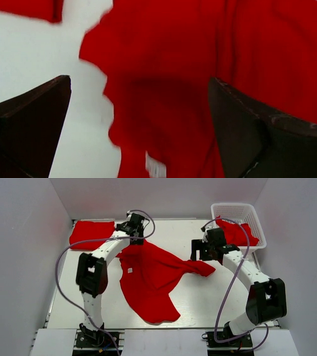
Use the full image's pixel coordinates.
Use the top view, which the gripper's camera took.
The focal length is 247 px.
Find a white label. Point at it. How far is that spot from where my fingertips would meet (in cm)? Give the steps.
Where the fingertips would meet: at (137, 82), depth ≈ 14.9 cm
White label: at (155, 168), depth ≈ 26.2 cm
Ahead = object depth - fingertip depth = 26.2 - 14.9 = 11.3 cm
Right of the fingertips ≈ 1.5 cm
Down from the fingertips ≈ 10.5 cm
Straight-line distance = √(ahead² + right² + down²) = √(11.3² + 1.5² + 10.5²) = 15.5 cm
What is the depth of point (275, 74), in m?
0.22
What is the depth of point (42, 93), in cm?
11.3
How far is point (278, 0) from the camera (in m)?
0.21
